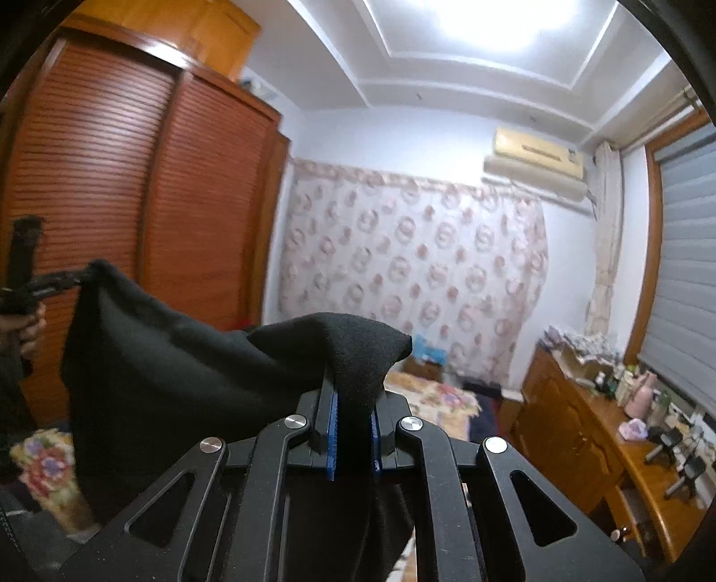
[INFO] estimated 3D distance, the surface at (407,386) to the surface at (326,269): 4 feet
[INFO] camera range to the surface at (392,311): 7 feet
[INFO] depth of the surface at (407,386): 5 feet
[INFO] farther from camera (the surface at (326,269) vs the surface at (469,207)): the surface at (326,269)
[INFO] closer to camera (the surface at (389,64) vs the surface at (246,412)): the surface at (246,412)
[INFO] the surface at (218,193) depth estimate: 4 feet
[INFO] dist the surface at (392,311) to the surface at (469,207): 3 feet
